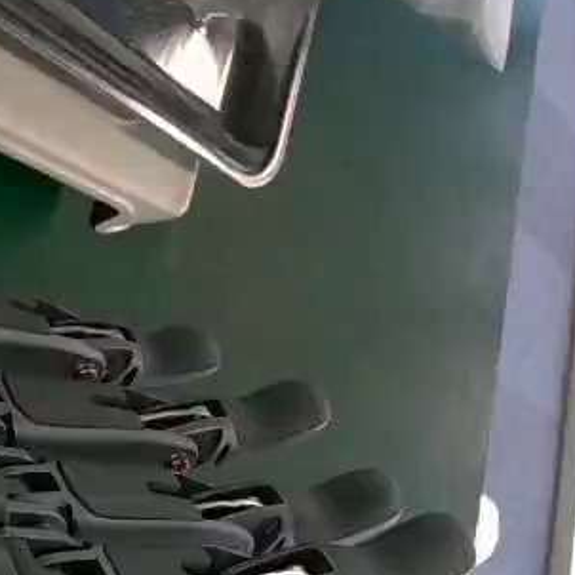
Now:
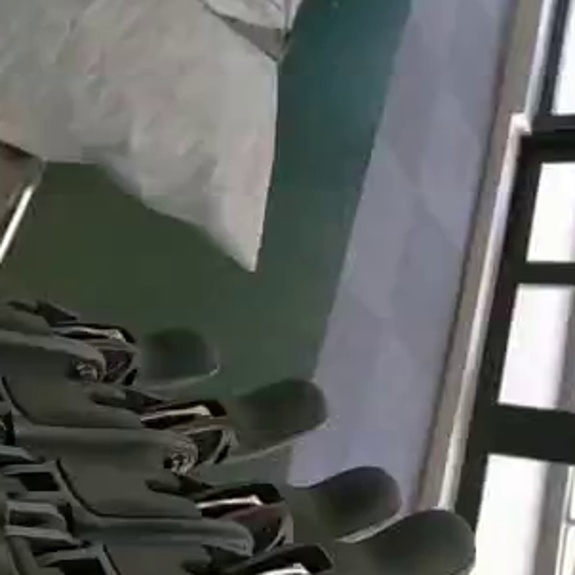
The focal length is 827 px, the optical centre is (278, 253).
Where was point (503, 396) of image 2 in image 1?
out of view
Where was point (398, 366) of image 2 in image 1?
[534, 263]
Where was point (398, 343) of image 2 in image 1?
[531, 240]
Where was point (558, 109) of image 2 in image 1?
out of view
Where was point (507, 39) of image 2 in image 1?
out of view
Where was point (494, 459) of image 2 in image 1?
out of view
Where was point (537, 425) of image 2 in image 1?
out of view
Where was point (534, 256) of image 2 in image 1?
out of view
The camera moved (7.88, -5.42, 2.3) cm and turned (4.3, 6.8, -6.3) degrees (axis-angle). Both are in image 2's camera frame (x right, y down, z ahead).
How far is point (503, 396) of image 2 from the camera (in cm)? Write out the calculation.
In image 1: out of view, so can't triangulate
Depth by eye ≈ 280.6 cm
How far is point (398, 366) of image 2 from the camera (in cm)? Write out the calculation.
In image 1: (534, 263)
Lens distortion: small
Corrected for the turn = (534, 263) rotated by (-4.3, -6.8, 6.3) degrees = (425, 346)
Disparity in x = 425 - 398 = 27 px
Pixels from centre = 425 - 278 = 147 px
Depth = (focal length * move right - pixels from centre * move ahead) / disparity = (827 * 7.88 - 147 * 2.3) / 27 = (6516.76 - 338.1) / 27 = 6178.66 / 27 = 228.8 cm
